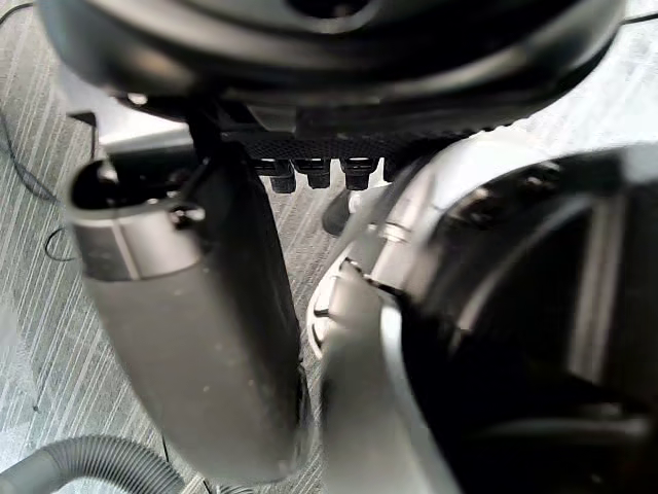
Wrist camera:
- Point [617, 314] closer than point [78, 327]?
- Yes
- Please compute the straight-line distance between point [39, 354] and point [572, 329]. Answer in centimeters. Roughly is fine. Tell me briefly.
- They're about 109 centimetres apart.
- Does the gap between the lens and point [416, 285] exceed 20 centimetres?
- No
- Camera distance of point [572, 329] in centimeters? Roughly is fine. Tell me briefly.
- About 8 centimetres.
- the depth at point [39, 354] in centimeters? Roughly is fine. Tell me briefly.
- It's roughly 78 centimetres from the lens.
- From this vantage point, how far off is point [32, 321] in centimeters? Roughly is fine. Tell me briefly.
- The depth is 76 centimetres.
